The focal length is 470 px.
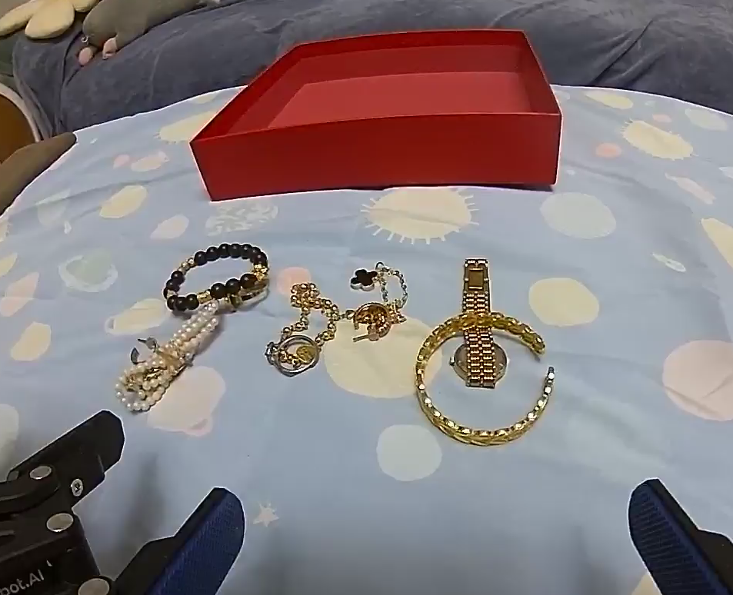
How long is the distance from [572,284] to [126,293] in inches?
10.03

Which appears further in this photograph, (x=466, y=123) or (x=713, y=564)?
(x=466, y=123)

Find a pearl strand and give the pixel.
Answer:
[171, 368]

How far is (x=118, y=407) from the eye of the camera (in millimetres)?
204

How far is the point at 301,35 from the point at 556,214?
78.9 cm

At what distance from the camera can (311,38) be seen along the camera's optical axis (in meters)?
0.834

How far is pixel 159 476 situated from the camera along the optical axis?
0.175 meters

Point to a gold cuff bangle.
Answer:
(481, 400)

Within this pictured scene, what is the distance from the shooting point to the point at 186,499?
0.544 ft

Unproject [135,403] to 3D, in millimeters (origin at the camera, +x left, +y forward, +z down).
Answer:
(111, 202, 46)

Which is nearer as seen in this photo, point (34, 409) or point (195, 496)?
point (195, 496)

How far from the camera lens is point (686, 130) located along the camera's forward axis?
13.24 inches

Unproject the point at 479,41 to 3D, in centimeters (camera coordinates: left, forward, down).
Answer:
(-10.2, 41.3, -25.9)

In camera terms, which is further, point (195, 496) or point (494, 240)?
point (494, 240)

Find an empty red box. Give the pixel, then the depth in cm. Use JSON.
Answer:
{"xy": [385, 154], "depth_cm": 27.7}

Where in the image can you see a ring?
(293,354)

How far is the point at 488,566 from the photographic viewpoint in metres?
0.133

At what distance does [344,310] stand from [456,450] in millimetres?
91

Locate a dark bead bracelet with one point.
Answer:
(217, 283)

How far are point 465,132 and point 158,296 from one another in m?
0.198

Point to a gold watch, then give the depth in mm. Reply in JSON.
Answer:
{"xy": [477, 327], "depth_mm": 203}

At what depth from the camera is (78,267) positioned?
30.1 centimetres

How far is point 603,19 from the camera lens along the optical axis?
27.33 inches
